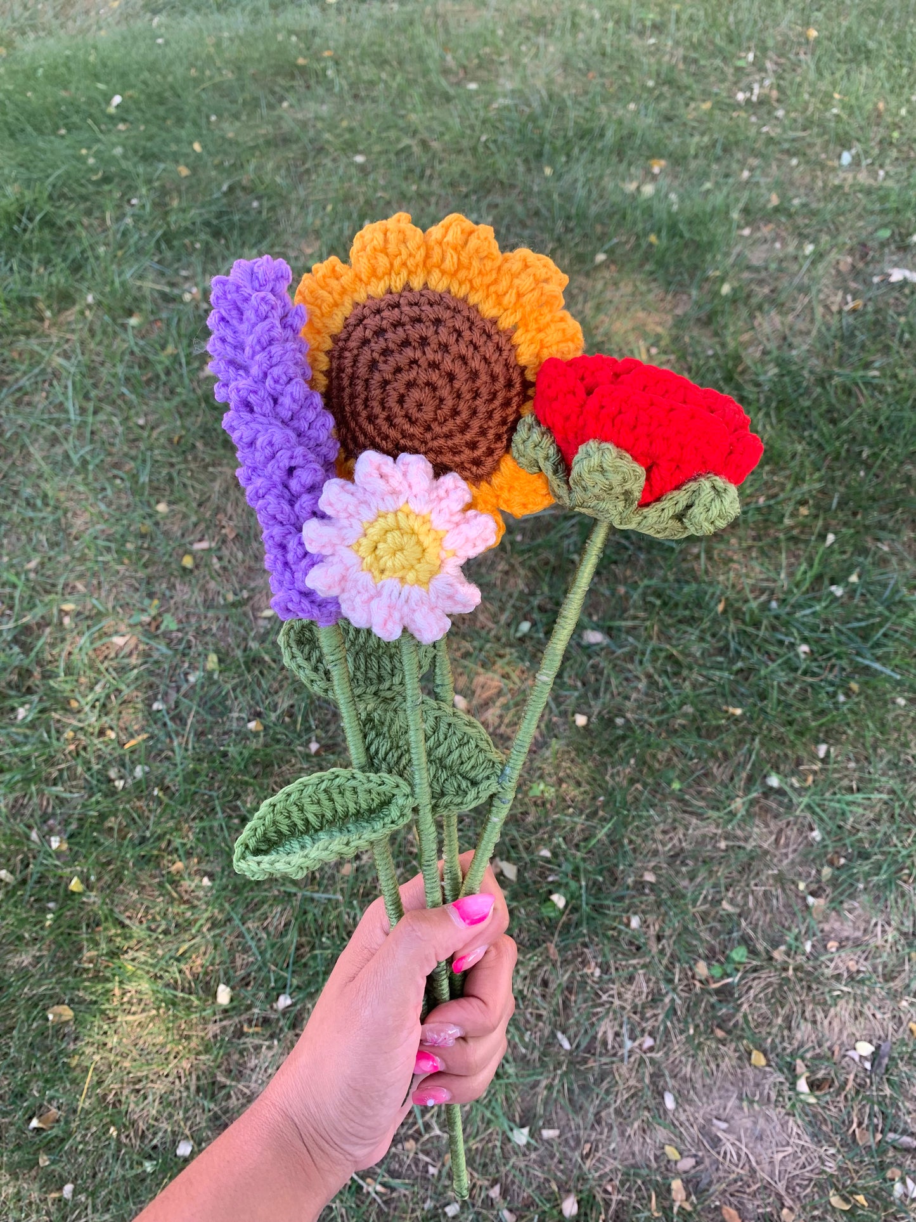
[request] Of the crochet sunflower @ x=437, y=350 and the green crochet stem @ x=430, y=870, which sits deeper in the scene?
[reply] The green crochet stem
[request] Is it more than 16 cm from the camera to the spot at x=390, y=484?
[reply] Yes
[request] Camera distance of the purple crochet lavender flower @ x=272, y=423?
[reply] 30 cm
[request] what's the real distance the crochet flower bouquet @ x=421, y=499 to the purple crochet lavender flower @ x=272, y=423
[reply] 5 cm
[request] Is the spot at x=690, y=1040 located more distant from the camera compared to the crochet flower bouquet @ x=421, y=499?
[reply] Yes
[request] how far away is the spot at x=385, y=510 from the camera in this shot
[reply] 31 cm
